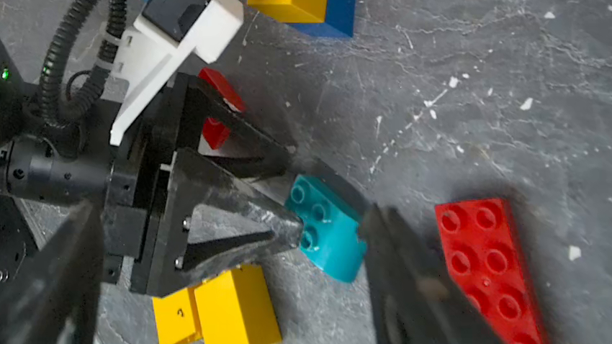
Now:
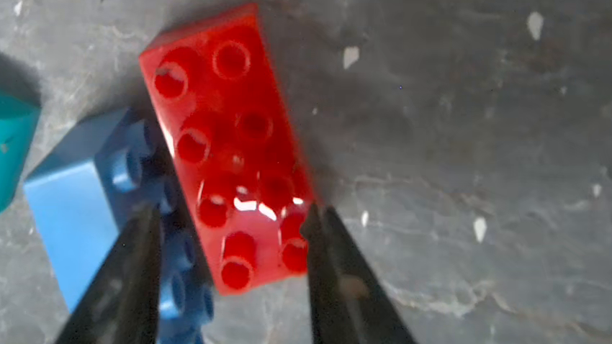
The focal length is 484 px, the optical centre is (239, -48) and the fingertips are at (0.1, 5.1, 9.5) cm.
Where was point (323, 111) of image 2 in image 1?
[554, 286]
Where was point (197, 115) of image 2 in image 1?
[463, 245]
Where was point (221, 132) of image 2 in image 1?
[476, 259]
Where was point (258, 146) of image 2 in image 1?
[499, 275]
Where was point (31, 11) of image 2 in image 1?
[378, 172]
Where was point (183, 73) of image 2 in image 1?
[457, 219]
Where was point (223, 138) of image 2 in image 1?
[478, 263]
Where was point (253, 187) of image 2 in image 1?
[494, 298]
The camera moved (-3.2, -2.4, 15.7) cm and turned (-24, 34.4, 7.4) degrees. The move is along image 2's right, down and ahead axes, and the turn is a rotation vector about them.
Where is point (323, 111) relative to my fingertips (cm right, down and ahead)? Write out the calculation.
In image 1: (554, 286)
Lens distortion: small, but non-square pixels can throw off triangulation
Depth by eye ≈ 13.9 cm
Right of the camera ≈ 2.4 cm
Down from the camera ≈ 4.3 cm
Offset = (right, down, depth) - fingertips = (2.4, 4.3, 13.9) - (0.1, 5.1, 9.5) = (2.3, -0.8, 4.4) cm
Between the fingers? no
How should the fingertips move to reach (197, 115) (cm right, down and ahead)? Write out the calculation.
In image 1: (463, 245)
Lens distortion: small, but non-square pixels can throw off triangulation
Depth by eye ≈ 12.2 cm
Right of the camera ≈ -1.1 cm
Down from the camera ≈ 3.8 cm
Offset = (right, down, depth) - fingertips = (-1.1, 3.8, 12.2) - (0.1, 5.1, 9.5) = (-1.2, -1.3, 2.7) cm
Between the fingers? no
